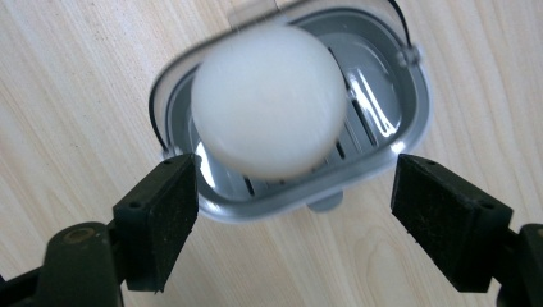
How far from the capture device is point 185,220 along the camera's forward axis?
3.31 inches

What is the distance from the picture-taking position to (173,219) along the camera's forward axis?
0.250 ft

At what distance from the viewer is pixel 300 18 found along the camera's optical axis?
161 millimetres

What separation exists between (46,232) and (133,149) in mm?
89

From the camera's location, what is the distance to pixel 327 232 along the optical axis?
0.197m

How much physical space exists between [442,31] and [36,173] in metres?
0.277

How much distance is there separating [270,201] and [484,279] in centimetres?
8.8

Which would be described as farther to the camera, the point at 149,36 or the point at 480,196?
the point at 149,36

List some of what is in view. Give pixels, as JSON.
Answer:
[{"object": "soap", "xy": [269, 99]}, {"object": "grey dish", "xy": [384, 137]}]

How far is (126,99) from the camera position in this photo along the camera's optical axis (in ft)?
0.577

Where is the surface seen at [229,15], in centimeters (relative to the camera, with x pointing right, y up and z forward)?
(-2.5, 8.3, 16.7)

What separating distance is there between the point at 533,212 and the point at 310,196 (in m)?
0.177

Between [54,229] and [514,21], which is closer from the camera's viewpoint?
[514,21]

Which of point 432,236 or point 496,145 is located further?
point 496,145

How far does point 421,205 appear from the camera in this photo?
0.269 feet

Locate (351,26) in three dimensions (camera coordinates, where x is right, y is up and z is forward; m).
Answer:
(0.046, 0.073, 0.160)

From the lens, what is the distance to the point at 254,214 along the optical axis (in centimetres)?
13.8

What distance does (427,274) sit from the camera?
0.673 ft
